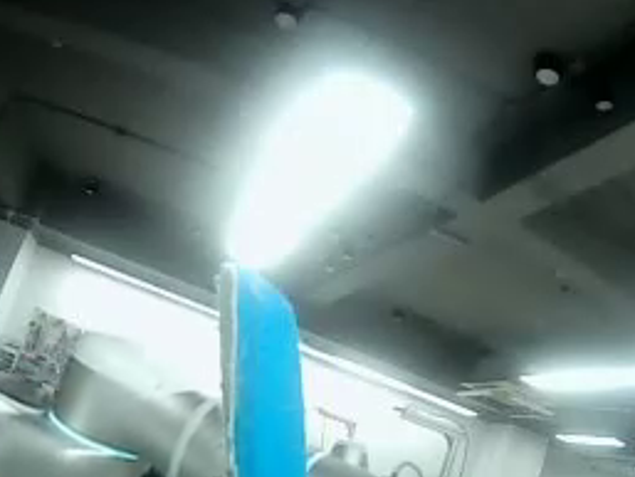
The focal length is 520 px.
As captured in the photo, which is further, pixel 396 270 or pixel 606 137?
pixel 396 270

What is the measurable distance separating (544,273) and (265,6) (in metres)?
2.04

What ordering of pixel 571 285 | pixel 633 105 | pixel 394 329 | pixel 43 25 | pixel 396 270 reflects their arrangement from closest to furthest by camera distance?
1. pixel 633 105
2. pixel 43 25
3. pixel 571 285
4. pixel 396 270
5. pixel 394 329

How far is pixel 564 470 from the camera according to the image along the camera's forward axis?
14.941 feet

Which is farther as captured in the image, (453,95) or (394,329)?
(394,329)

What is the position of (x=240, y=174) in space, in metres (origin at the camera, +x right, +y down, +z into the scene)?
(-0.443, -0.382, 3.038)

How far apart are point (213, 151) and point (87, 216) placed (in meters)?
1.99

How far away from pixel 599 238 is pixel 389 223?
1.21m

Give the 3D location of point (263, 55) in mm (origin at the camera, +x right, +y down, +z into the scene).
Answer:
(-225, -809, 2194)

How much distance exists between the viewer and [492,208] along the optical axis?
7.910ft

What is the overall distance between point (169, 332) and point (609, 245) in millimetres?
3605

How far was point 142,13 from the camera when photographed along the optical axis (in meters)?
2.10

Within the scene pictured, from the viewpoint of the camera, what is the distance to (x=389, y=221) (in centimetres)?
302.9

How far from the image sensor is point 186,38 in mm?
2196

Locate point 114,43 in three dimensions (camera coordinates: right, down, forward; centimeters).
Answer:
(-95.8, -98.4, 229.7)

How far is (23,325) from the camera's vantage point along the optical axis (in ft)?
13.74

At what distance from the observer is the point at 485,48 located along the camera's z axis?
1809 mm

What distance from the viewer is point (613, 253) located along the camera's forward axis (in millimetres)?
2553

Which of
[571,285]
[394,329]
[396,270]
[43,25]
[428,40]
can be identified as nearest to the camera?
[428,40]

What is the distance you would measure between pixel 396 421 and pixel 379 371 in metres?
0.49

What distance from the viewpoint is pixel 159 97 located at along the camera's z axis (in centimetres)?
258.9

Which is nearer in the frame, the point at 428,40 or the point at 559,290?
the point at 428,40

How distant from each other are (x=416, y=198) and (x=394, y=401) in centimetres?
253.2
